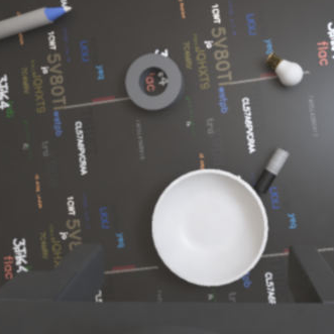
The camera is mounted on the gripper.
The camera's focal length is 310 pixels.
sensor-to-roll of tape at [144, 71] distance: 13.2 inches
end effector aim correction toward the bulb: Right: 3.2 inches; up: 4.6 inches
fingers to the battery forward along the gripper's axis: 6.7 inches
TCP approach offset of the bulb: 7.1 inches
